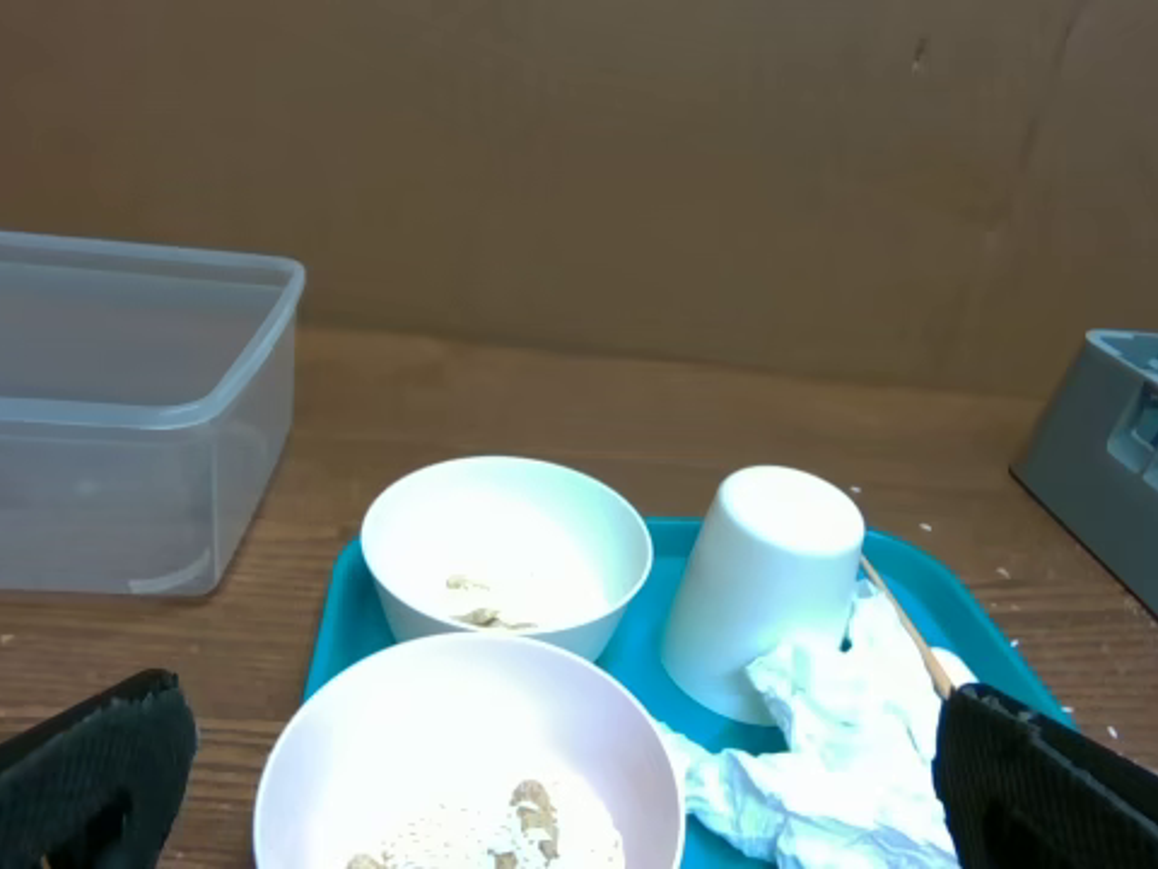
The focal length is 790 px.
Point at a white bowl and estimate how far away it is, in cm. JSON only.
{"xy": [471, 710], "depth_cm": 25.3}
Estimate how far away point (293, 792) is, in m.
0.218
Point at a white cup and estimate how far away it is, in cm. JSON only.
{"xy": [770, 578], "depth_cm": 28.5}
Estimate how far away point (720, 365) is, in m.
0.632
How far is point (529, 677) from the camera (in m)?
0.259
